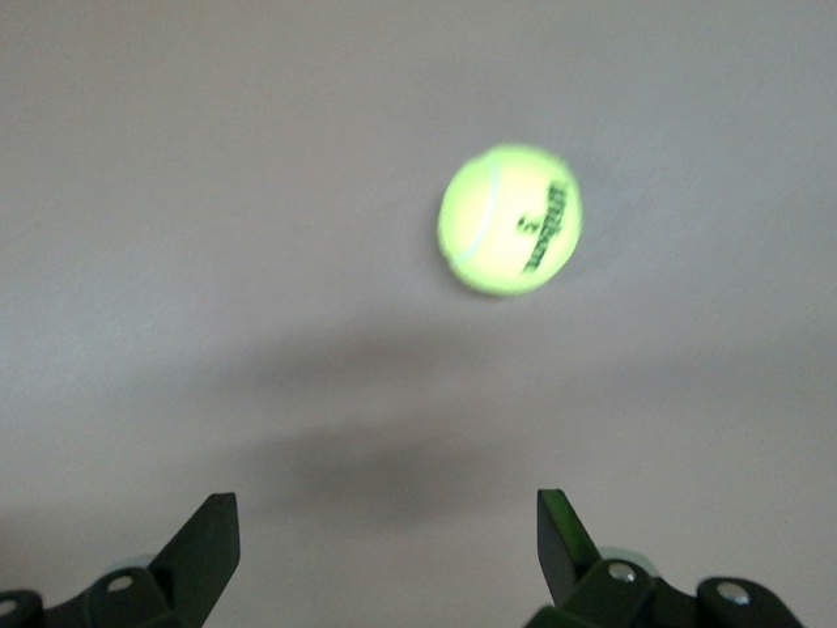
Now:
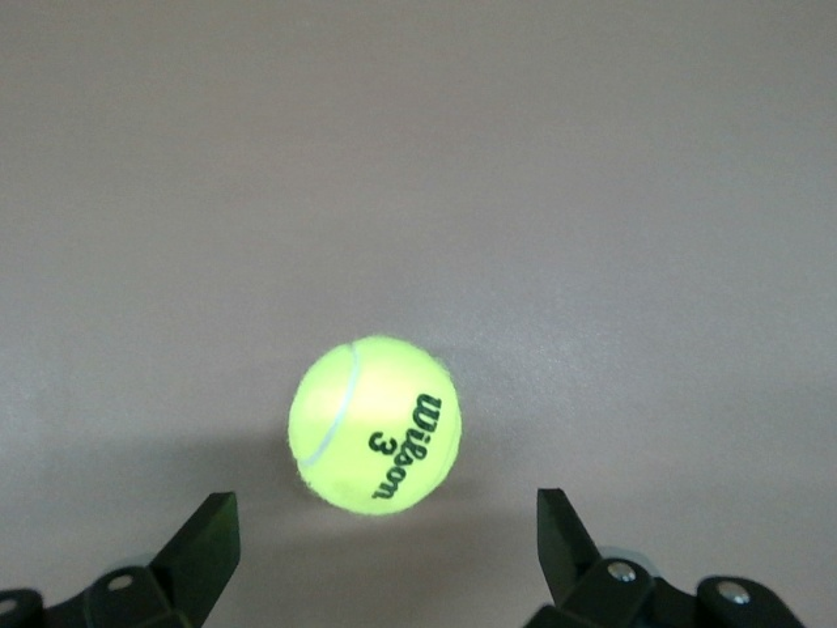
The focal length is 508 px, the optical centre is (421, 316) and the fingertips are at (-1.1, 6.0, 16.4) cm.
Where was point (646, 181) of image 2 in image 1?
out of view
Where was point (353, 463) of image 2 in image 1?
[504, 248]
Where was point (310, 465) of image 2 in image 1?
[468, 257]
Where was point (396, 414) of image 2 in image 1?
[533, 203]
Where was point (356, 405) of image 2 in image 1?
[501, 200]
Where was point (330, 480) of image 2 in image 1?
[485, 267]
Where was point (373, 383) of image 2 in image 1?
[510, 183]
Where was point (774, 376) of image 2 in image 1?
out of view
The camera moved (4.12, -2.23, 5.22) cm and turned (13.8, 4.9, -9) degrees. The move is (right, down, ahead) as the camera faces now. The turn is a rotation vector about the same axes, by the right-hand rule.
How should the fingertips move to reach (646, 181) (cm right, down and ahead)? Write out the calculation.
Same point in image 1: out of view, so can't triangulate
Depth ≈ 25.5 cm
Right of the camera = (x − centre x) × depth ÷ focal length = (646 − 421) × 25.5 ÷ 508 = 11.3 cm
Down from the camera = (y − centre y) × depth ÷ focal length = (181 − 316) × 25.5 ÷ 508 = -6.8 cm
Offset = (right, down, depth) − fingertips = (11.3, -6.8, 25.5) − (-1.1, 6.0, 16.4) = (12.4, -12.8, 9.1) cm
Between the fingers? no
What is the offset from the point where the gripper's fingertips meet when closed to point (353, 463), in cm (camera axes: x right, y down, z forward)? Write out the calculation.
Same point in image 1: (504, 248)
Lens distortion: small
Corrected for the turn = (504, 248) rotated by (-13.8, -4.9, 9) degrees = (460, 381)
Parallax in x = 460 − 353 = 107 px
Pixels from centre = 460 − 421 = 39 px
Depth = (focal length × move right − pixels from centre × move ahead) ÷ parallax = (508 × 4.12 − 39 × 5.22) ÷ 107 = (2092.96 − 203.58) ÷ 107 = 1889.38 ÷ 107 = 17.7 cm
Right of the camera = (x − centre x) × depth ÷ focal length = (353 − 421) × 17.7 ÷ 508 = -2.4 cm
Down from the camera = (y − centre y) × depth ÷ focal length = (463 − 316) × 17.7 ÷ 508 = 5.1 cm
Offset = (right, down, depth) − fingertips = (-2.4, 5.1, 17.7) − (-1.1, 6.0, 16.4) = (-1.3, -0.9, 1.3) cm
Between the fingers? maybe
